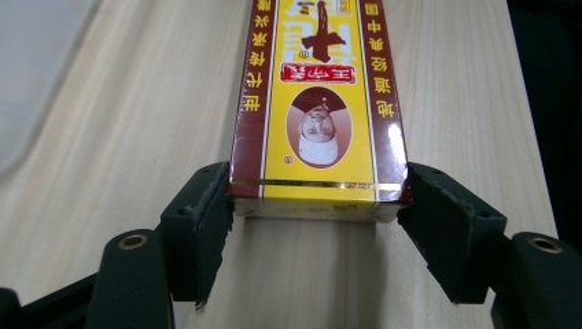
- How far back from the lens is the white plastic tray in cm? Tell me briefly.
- The estimated depth of the white plastic tray from the camera is 14.9 centimeters.
